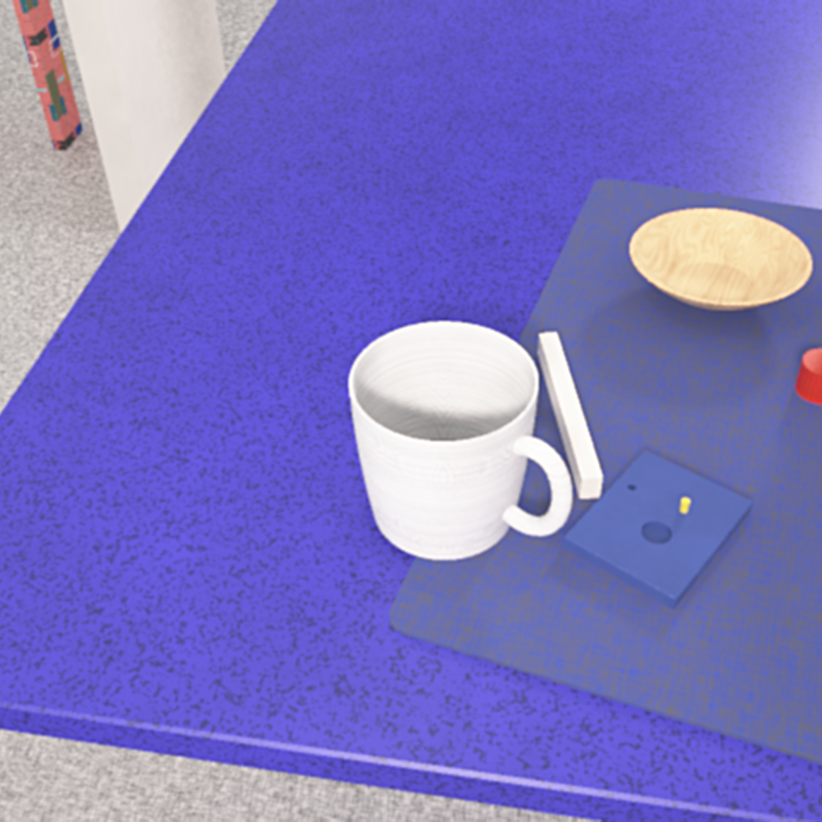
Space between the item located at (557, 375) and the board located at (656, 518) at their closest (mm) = 4
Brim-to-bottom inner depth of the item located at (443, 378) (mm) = 94
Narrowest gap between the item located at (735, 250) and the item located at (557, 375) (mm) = 77
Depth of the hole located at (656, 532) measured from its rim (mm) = 4
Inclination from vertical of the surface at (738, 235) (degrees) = 49
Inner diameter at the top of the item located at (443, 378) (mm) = 95
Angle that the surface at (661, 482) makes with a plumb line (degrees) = 90
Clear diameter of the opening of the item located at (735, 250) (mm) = 116
